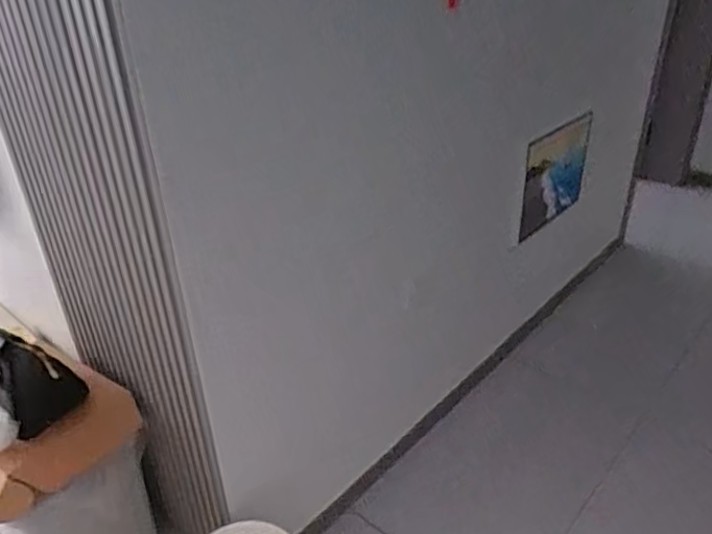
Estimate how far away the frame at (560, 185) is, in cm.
174.5
